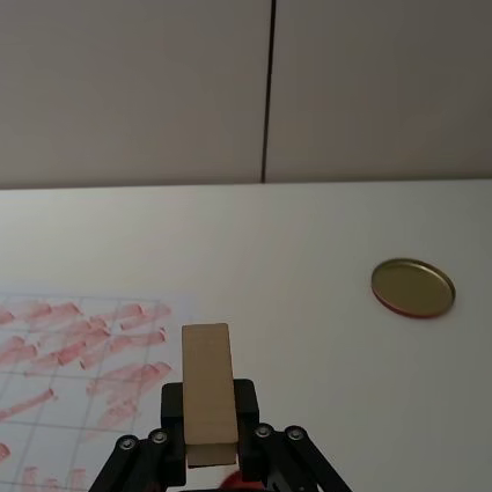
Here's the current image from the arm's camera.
I'm about to grab the round gold lid at [409, 286]. How wide is it? Give it in cm. Roughly is fine.
7 centimetres.
